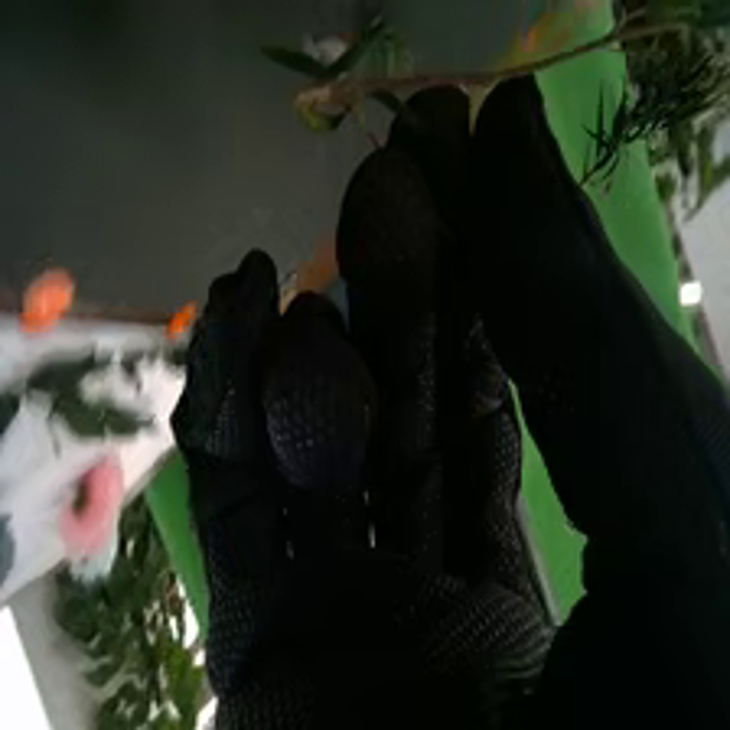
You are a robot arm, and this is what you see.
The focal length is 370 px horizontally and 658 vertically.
pixel column 24, row 565 camera depth - 0.33 meters
camera-to-pixel column 148, row 562 distance - 2.68 meters
depth at pixel column 151, row 392 - 0.25 meters
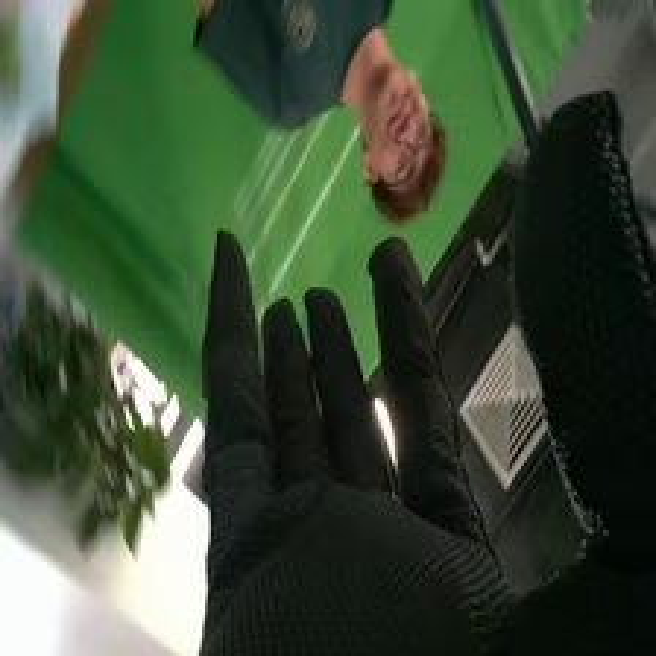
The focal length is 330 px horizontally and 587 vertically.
the leafy plant at column 109, row 417 camera depth - 2.72 meters
camera-to-pixel column 431, row 212 distance - 1.53 meters
depth at pixel column 115, row 619 - 2.57 meters
